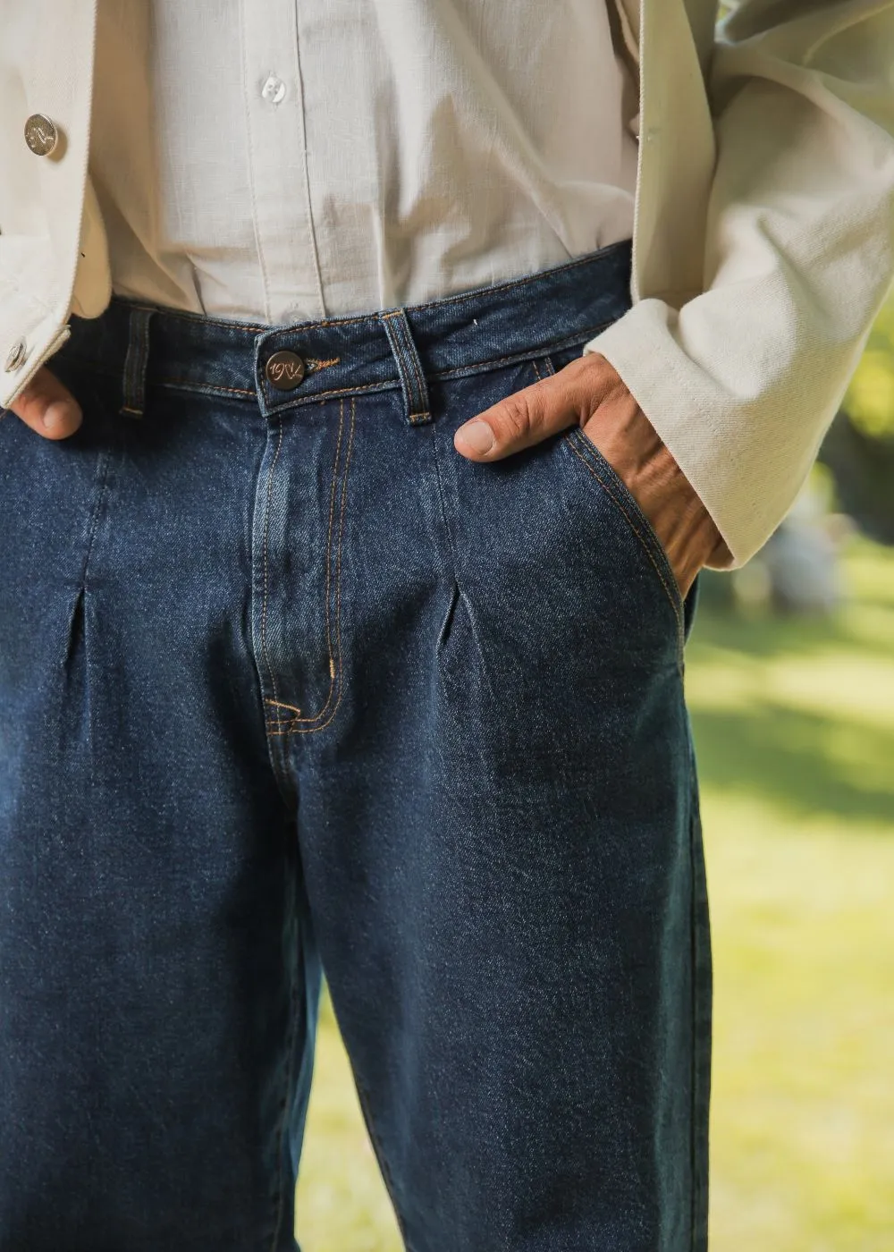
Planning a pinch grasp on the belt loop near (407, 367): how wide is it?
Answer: 0.010 m
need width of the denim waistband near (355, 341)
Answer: 0.034 m
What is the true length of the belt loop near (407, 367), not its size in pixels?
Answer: 0.052 m
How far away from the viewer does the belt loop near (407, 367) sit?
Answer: 0.823 m
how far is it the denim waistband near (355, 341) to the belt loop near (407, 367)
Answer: 0.028 m
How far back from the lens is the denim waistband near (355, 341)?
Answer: 0.829 m
